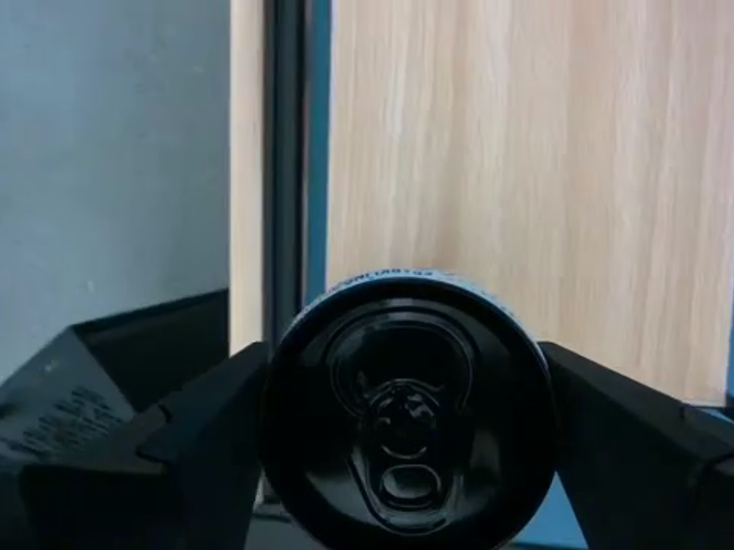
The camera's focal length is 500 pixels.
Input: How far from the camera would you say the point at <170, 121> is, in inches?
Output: 45.5 inches
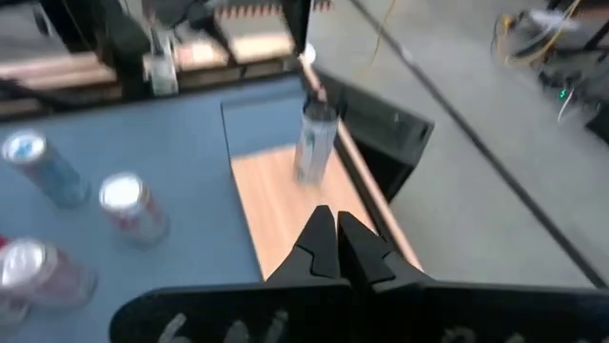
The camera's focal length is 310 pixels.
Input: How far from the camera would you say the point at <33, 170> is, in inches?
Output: 16.9 inches
